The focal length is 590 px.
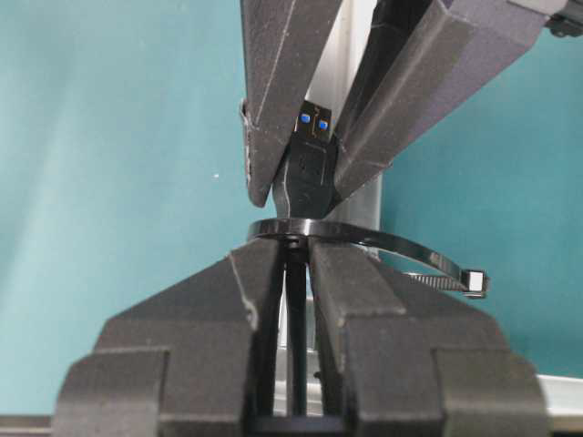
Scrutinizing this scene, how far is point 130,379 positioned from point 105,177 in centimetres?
16.4

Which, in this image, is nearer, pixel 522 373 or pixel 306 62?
pixel 522 373

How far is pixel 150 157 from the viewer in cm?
22.4

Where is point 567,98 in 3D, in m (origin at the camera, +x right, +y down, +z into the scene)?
(0.117, -0.054, 0.248)

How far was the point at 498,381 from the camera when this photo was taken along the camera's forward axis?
0.069 metres

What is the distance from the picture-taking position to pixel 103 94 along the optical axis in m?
0.230

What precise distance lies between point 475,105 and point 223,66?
10.4 centimetres

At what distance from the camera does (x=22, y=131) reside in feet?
0.731

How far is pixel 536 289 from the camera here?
8.74 inches

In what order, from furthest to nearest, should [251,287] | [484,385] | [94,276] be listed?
[94,276] → [251,287] → [484,385]

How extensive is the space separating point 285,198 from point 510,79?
149mm

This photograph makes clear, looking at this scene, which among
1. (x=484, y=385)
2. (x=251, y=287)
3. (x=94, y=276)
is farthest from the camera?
(x=94, y=276)

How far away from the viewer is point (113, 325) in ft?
0.255

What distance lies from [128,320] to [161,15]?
0.636 feet

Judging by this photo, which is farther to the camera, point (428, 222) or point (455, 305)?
point (428, 222)

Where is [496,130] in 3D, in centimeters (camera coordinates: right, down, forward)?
(8.5, -3.9, 24.1)

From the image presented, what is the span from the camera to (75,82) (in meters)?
0.230

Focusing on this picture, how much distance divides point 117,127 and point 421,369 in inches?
7.25

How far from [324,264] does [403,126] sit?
0.120 feet

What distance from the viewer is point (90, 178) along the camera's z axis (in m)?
0.220

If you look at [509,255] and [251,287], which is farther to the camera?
[509,255]

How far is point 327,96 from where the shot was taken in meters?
0.208

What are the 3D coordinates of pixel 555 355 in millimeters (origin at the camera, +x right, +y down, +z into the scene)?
(97, 47, 215)
